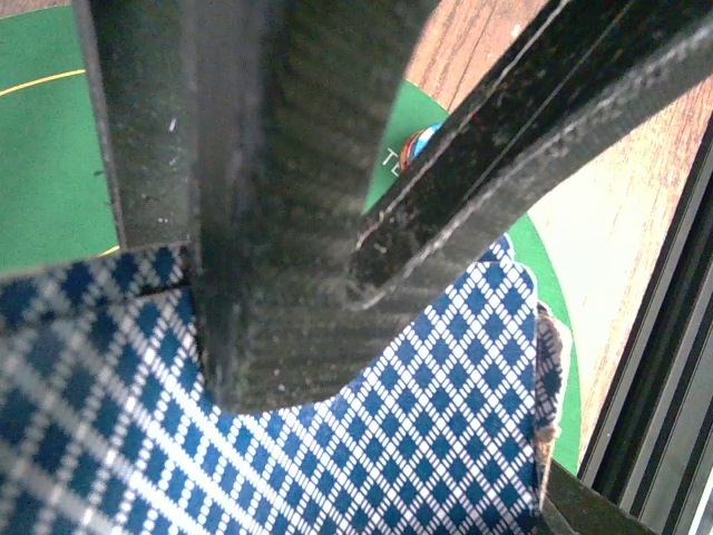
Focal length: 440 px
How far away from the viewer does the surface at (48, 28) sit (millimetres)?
235
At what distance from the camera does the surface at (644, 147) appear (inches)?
11.8
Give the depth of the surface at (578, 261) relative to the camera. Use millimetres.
290
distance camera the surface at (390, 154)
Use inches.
10.4
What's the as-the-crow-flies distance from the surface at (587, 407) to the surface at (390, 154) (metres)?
0.211
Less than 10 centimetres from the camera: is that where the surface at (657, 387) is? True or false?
false
